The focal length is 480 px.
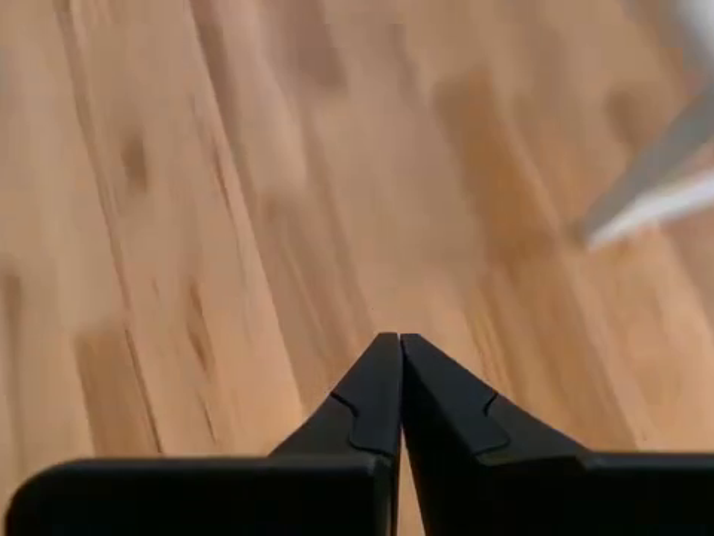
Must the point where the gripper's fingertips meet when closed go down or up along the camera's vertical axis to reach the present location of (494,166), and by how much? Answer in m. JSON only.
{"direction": "up", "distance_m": 0.080}

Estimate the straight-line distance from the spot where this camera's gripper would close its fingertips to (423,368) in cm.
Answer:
2.4

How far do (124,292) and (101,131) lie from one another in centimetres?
11.9

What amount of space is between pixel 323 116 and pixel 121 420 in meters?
0.227

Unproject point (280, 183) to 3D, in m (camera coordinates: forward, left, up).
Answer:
(0.307, 0.049, 0.053)

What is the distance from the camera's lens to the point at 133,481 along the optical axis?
3.5cm

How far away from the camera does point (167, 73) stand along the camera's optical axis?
339mm

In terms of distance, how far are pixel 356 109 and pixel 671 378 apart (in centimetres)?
23.8

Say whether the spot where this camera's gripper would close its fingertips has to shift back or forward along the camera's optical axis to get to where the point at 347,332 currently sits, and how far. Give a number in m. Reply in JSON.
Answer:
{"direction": "forward", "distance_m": 0.171}

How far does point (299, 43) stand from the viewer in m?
0.327

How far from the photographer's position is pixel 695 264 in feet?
0.848

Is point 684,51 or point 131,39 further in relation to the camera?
point 131,39

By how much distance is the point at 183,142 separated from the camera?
325 millimetres

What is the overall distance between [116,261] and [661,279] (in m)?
0.327

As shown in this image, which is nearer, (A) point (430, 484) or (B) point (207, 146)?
(A) point (430, 484)

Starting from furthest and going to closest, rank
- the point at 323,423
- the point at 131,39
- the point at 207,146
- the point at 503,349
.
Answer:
the point at 131,39 → the point at 207,146 → the point at 503,349 → the point at 323,423

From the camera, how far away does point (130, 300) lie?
1.004 ft

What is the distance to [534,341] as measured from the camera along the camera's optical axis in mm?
263

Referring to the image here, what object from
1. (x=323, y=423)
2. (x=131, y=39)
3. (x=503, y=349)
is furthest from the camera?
(x=131, y=39)

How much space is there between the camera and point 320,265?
291 mm

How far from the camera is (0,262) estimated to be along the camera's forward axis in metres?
0.327

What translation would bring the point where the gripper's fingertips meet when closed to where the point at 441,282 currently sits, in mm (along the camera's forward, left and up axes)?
(169, -37, 11)

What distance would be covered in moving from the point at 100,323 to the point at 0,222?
112 millimetres

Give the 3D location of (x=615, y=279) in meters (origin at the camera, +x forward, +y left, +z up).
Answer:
(0.263, -0.142, -0.006)

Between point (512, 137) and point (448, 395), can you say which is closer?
point (448, 395)

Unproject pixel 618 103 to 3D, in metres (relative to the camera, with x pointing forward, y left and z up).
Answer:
(0.285, -0.156, 0.098)
